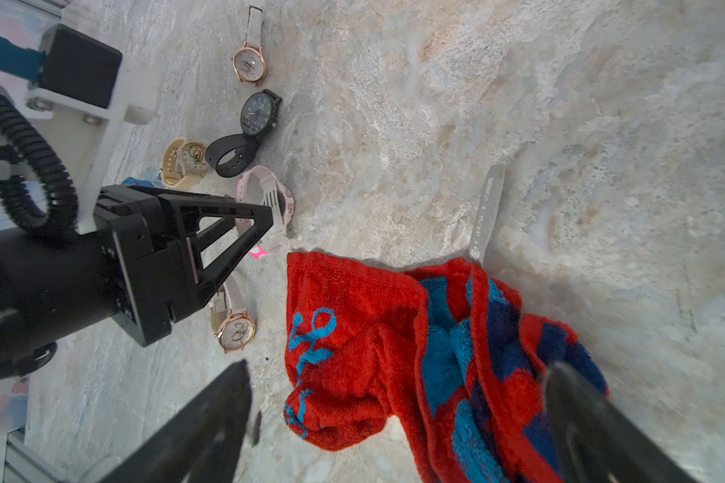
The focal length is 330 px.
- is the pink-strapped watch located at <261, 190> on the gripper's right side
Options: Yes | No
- No
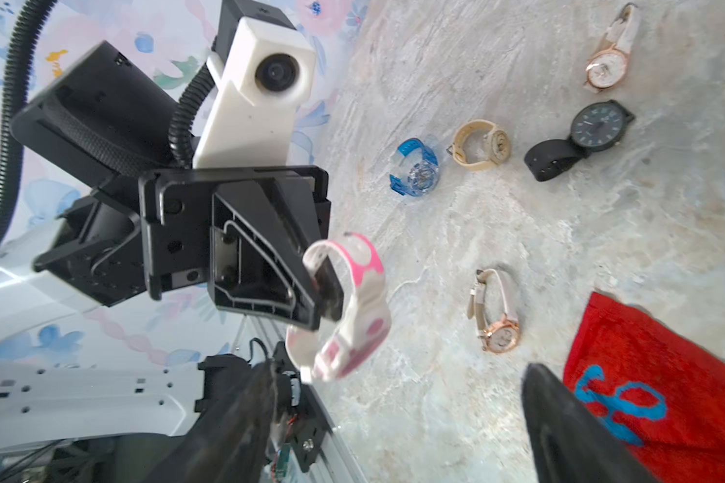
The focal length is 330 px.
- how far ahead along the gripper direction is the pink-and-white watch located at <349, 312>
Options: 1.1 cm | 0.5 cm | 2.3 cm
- 2.3 cm
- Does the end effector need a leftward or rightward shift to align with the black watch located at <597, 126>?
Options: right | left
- right
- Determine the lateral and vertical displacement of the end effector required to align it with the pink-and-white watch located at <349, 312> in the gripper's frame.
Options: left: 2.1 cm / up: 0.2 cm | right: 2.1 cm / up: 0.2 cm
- left: 2.1 cm / up: 0.2 cm
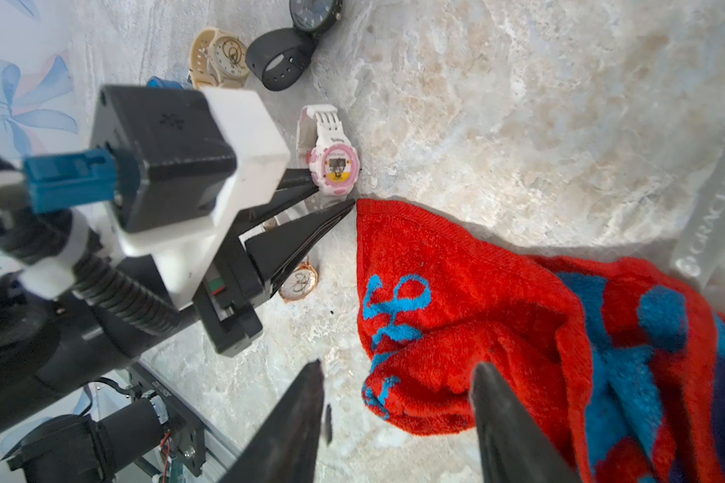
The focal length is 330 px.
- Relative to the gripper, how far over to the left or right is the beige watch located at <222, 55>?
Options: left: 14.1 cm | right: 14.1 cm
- left: 14.1 cm
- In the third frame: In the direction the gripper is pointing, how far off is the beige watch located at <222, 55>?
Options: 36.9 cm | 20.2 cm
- 20.2 cm
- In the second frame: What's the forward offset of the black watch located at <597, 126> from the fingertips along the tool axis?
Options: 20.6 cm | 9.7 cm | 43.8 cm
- 20.6 cm
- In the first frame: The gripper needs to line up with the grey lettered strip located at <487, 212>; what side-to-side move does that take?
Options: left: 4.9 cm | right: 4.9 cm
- right: 4.9 cm
